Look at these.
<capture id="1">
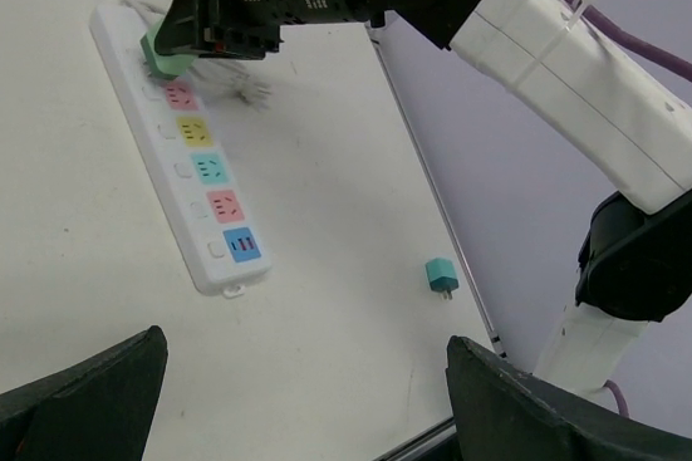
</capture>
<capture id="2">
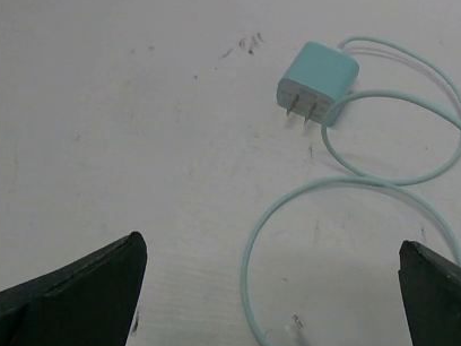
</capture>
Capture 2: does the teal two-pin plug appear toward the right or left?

right

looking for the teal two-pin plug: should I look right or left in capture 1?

left

